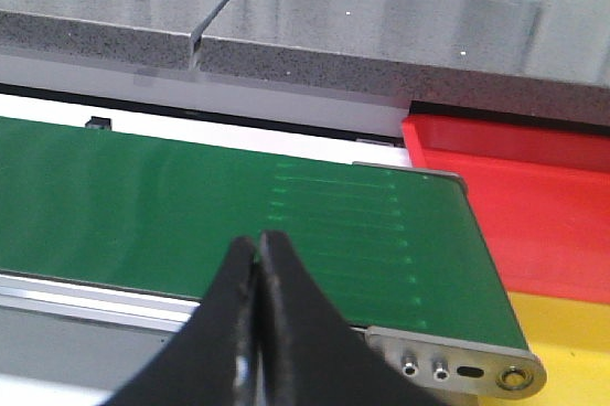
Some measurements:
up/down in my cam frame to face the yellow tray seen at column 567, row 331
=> Down.
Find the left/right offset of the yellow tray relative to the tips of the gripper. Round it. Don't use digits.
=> Nineteen centimetres right.
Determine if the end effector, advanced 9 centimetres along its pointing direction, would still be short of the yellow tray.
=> Yep.
